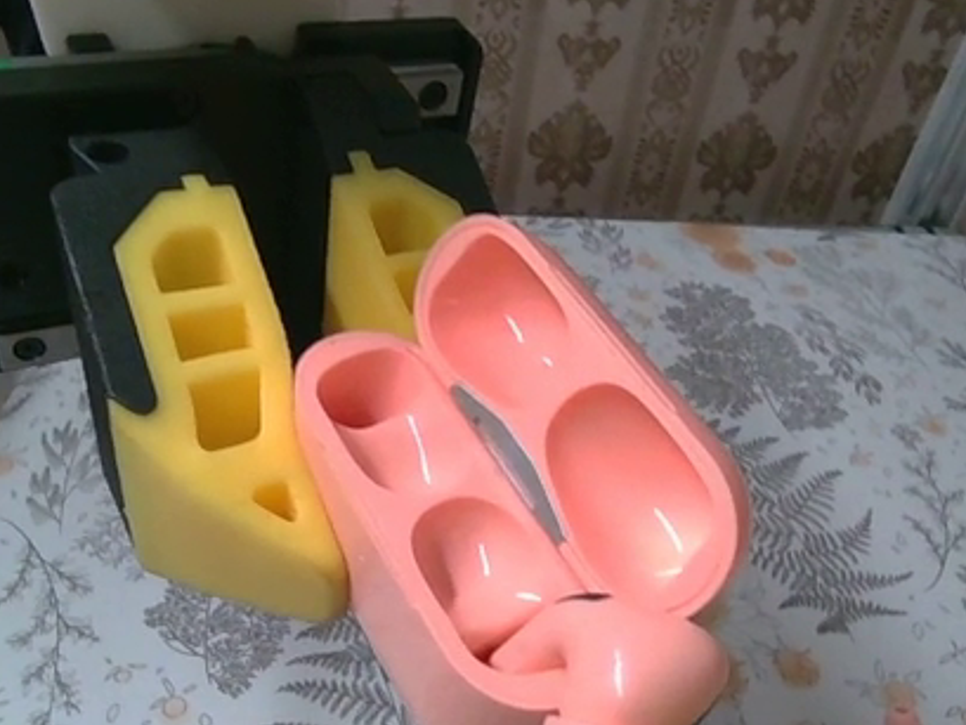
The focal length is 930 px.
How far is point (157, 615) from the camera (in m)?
0.382
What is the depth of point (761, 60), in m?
0.702
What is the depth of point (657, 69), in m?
0.695
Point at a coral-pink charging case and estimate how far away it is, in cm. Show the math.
Location: (532, 636)
Edge pixels: (380, 658), (677, 398)
Size in pixels = √((677 - 380)² + (658 - 398)²) = 395 px
Real size ≈ 4.9 cm
Distance = focal length · real size / size in pixels = 930 · 4.9 / 395 = 11.5 cm
